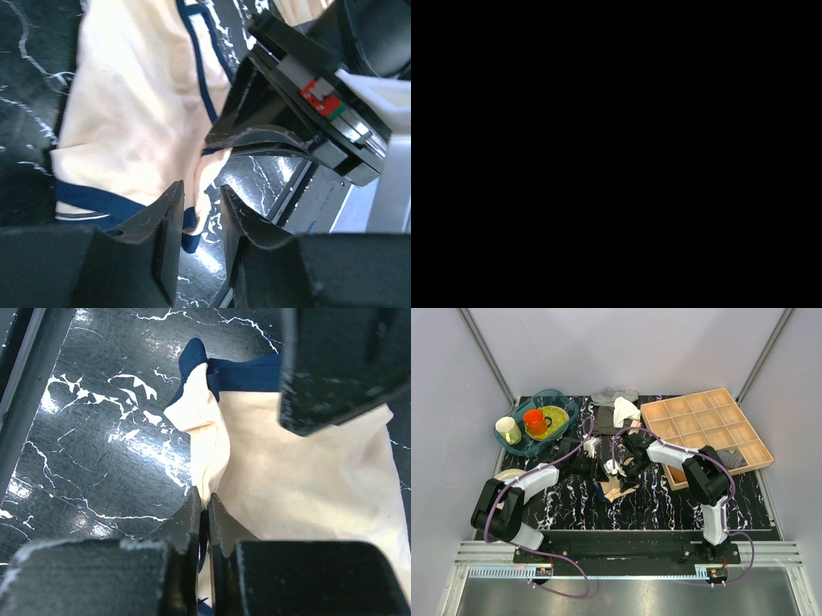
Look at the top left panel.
In terms of depth, which comes first from the camera: the spot at (329, 17) or the spot at (19, 217)?
[1] the spot at (19, 217)
[2] the spot at (329, 17)
2
How far does the camera sit from the underwear near (128, 128)?
[1] 7 inches
[2] 2 inches
[3] 4 inches
1
Kindly provide the distance between the spot at (246, 217) and the underwear near (128, 128).
[1] 15 inches
[2] 5 inches
[3] 8 inches
[4] 3 inches
2
